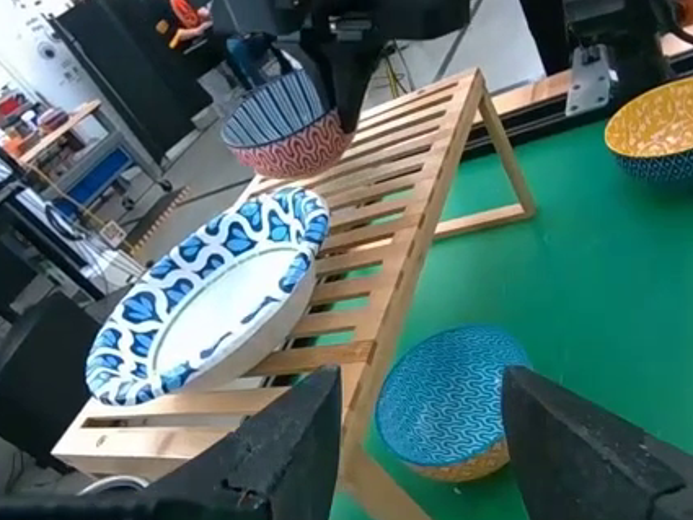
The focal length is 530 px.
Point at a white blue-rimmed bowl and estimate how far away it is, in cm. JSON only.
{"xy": [212, 308], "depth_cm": 38.2}
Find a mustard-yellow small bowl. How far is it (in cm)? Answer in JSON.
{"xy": [680, 129], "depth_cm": 54.1}
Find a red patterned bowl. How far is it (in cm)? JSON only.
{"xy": [281, 142], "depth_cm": 38.8}
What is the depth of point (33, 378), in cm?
209.5
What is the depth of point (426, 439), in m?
0.413
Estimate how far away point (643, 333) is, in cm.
40.9
